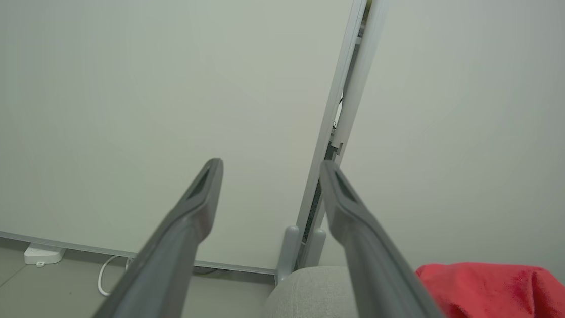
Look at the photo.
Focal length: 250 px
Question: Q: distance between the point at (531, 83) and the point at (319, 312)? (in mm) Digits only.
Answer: 749

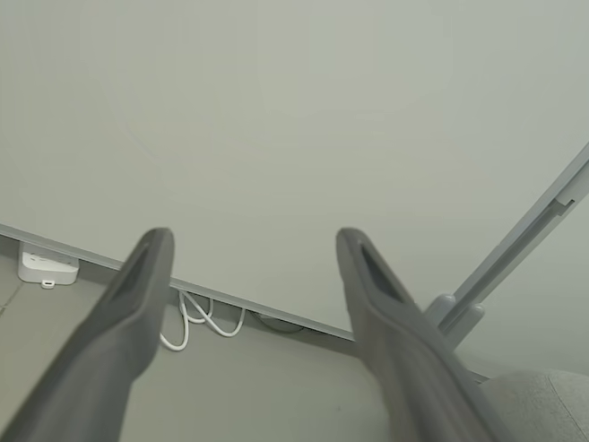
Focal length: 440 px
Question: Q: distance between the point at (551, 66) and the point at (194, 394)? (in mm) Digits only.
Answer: 741

